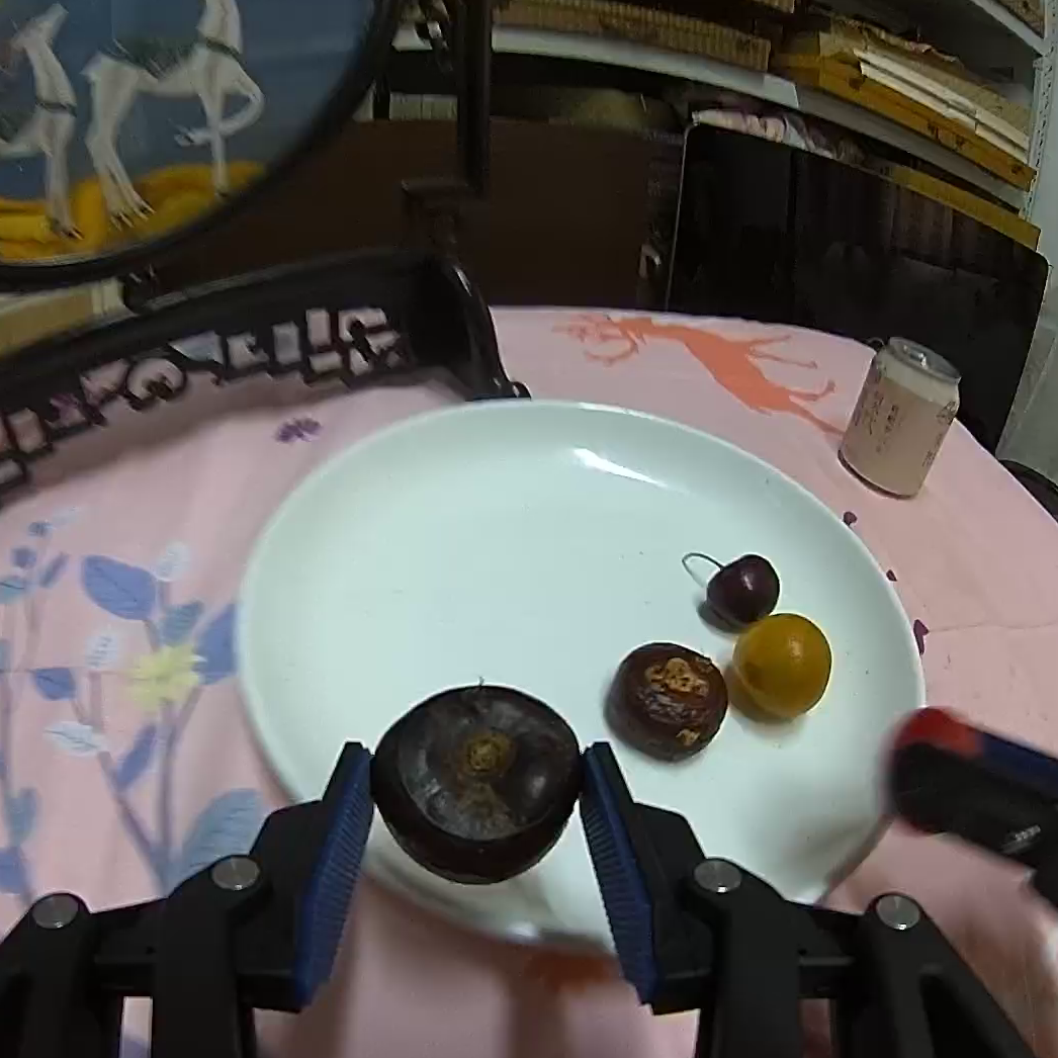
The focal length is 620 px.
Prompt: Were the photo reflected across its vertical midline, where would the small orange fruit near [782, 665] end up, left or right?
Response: left

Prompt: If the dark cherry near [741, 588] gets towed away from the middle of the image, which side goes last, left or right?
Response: left

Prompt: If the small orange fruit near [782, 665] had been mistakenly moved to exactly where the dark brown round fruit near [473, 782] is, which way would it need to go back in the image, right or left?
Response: right

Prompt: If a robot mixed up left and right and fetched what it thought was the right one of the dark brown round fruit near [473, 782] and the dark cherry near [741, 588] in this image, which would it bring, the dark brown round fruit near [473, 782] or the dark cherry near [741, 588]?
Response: the dark brown round fruit

